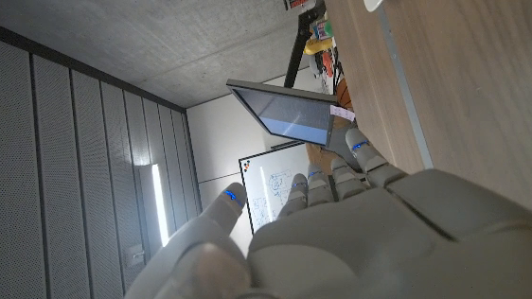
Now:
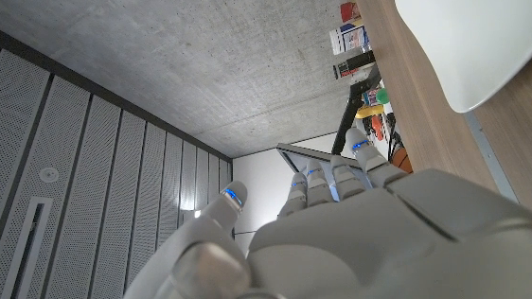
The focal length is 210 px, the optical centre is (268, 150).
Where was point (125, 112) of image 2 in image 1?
[36, 57]
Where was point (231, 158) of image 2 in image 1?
[184, 108]
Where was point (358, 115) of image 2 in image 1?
[308, 51]
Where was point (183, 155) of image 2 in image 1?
[126, 108]
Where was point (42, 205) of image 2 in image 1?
out of view
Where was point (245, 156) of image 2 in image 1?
[200, 105]
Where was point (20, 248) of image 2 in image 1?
out of view
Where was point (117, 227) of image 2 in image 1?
[62, 191]
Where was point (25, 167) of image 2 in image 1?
out of view
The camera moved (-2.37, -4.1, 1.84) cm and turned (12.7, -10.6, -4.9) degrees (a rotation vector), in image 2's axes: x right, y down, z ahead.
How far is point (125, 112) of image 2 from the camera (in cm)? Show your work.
In image 1: (36, 57)
Lens distortion: small, but non-square pixels can throw off triangulation
Depth ≈ 153.6 cm
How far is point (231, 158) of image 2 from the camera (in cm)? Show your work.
In image 1: (184, 108)
Lens distortion: small
With the camera's turn undone = (184, 108) rotated by (-12.7, 10.6, 4.9) degrees = (229, 151)
Parallax in y = 151 - 158 = -7 px, too small to triangulate
Depth ≈ 284.0 cm
